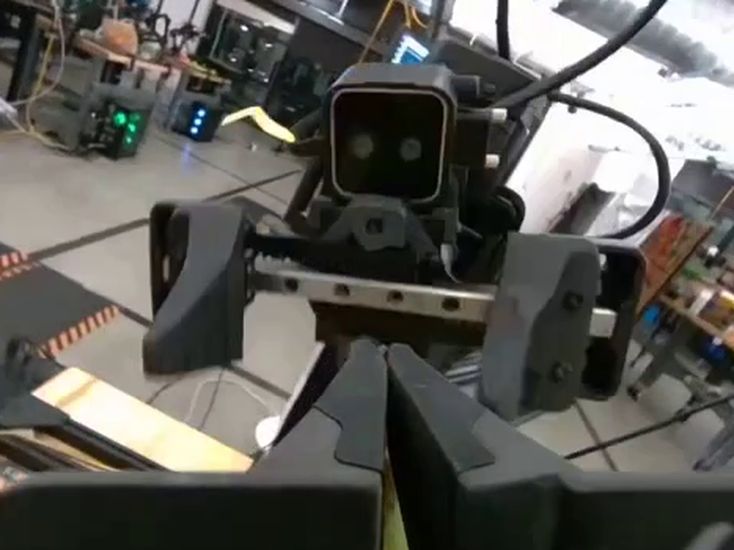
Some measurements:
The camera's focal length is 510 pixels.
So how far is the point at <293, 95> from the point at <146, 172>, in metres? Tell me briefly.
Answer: 1.65 metres or so.
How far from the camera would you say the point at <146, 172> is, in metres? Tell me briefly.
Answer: Looks like 4.24 metres.
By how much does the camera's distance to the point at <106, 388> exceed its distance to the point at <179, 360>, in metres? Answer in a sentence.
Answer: It's 0.55 metres farther away.
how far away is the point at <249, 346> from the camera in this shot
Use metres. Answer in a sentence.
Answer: It's roughly 2.65 metres from the lens.
